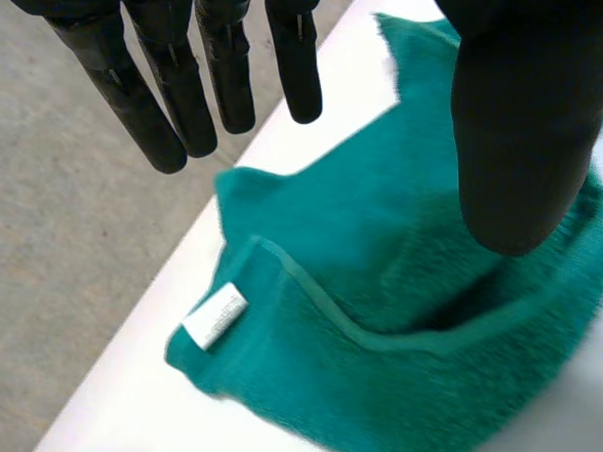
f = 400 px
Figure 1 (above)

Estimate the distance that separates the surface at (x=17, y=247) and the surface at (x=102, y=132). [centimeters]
approx. 19.7 cm
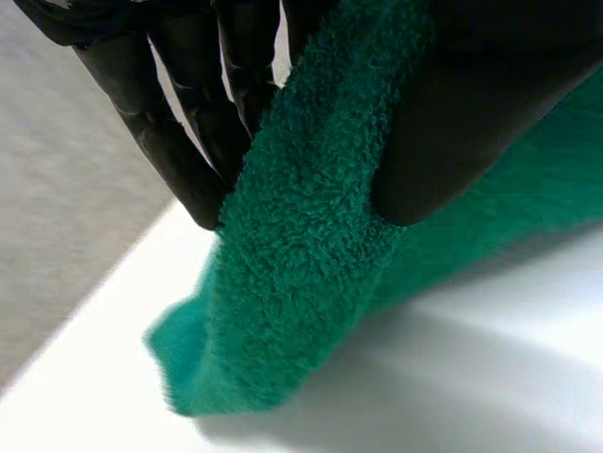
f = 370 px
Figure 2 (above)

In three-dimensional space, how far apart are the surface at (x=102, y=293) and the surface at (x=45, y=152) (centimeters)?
approx. 18.7 cm
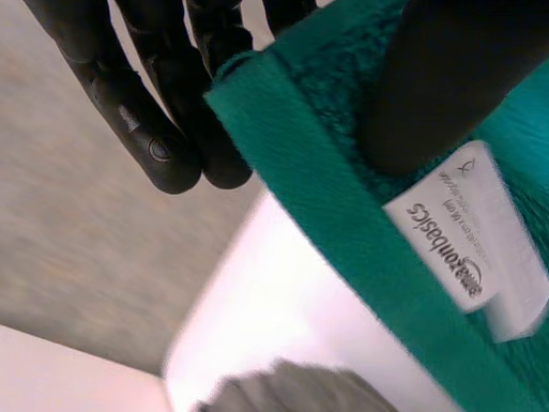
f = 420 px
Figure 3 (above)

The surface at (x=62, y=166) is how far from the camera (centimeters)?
approx. 58.8 cm
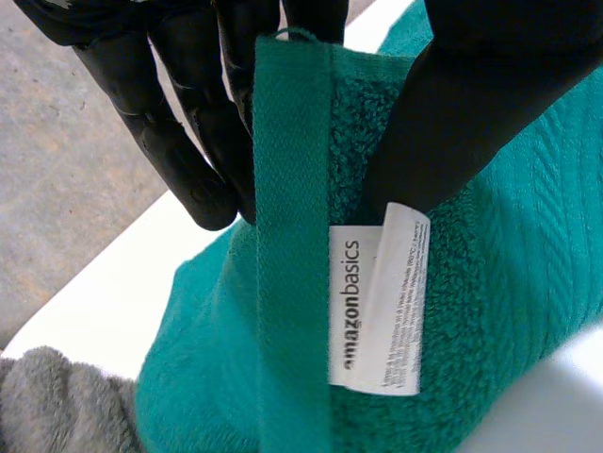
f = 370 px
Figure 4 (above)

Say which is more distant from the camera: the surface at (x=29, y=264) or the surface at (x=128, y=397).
the surface at (x=29, y=264)
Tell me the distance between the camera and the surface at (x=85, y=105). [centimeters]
approx. 47.6 cm
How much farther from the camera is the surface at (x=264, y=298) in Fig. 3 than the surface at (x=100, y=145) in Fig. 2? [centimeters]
8.9 cm
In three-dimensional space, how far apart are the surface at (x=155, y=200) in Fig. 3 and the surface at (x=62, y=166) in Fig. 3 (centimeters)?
approx. 14.0 cm
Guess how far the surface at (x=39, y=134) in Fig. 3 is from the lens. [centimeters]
approx. 56.7 cm
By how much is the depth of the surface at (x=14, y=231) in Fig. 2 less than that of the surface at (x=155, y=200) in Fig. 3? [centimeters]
21.6 cm
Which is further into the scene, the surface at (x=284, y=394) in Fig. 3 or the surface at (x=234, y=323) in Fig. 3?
the surface at (x=234, y=323) in Fig. 3
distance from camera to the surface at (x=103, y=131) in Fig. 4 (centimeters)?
approx. 49.3 cm
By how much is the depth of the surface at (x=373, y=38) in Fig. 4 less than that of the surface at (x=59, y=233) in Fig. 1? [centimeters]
8.0 cm
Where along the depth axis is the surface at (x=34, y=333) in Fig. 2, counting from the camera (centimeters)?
approx. 45.4 cm
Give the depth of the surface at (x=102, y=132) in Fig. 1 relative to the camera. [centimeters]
approx. 58.1 cm
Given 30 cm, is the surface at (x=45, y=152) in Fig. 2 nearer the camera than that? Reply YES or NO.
NO
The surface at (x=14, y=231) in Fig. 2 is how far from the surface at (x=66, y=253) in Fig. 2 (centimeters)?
approx. 6.0 cm
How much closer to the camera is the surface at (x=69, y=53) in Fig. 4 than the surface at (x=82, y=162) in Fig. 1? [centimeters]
11.8 cm
